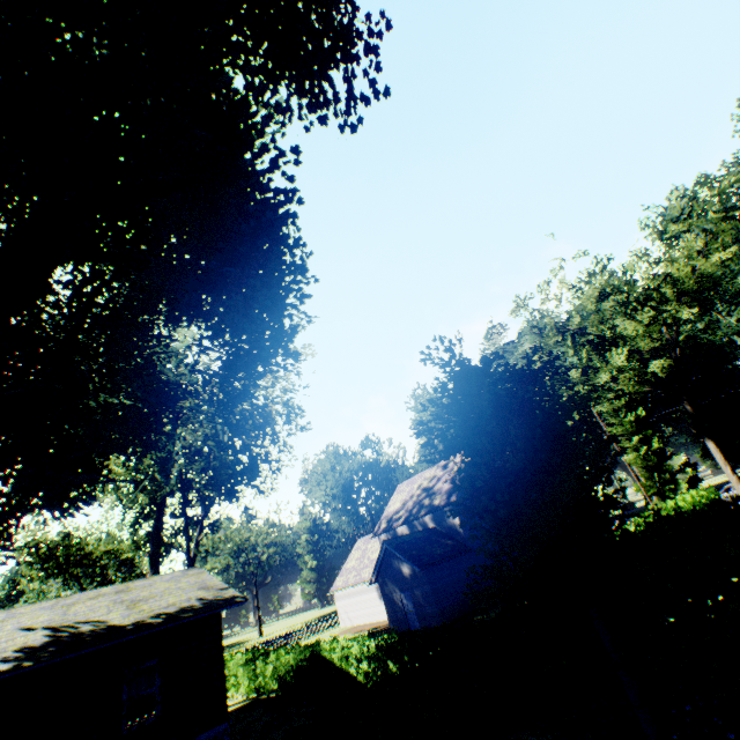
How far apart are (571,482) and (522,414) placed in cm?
178

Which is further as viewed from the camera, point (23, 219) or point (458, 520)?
point (458, 520)

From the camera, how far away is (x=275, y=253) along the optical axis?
33.1ft

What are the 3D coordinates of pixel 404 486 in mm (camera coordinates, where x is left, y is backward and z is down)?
(-3641, -39500, 12405)

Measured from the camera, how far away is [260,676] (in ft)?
67.1

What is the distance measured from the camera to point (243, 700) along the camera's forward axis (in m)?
20.5

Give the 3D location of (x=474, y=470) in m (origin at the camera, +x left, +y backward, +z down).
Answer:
(-2.36, -8.35, 2.26)

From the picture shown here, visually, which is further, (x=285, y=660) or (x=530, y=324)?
(x=530, y=324)

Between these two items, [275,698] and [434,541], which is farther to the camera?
[434,541]

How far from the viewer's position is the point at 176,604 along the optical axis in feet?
45.1

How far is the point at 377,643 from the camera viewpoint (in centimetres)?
1448

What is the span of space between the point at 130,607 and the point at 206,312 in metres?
11.3

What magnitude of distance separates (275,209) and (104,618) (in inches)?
594

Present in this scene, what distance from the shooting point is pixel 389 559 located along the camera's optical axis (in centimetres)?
2697

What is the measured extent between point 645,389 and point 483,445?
2809cm

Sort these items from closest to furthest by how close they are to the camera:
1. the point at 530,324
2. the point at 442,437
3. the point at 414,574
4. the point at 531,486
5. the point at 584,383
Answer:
the point at 531,486 → the point at 442,437 → the point at 414,574 → the point at 584,383 → the point at 530,324

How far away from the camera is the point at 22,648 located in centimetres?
1106

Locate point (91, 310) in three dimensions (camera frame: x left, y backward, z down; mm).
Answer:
(10082, -13414, -2159)

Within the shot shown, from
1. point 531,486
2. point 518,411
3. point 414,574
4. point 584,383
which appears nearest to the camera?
point 531,486

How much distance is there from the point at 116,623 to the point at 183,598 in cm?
235

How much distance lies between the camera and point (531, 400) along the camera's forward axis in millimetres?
9219

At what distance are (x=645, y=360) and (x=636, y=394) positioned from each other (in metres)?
27.4

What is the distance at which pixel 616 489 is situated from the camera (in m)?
7.17
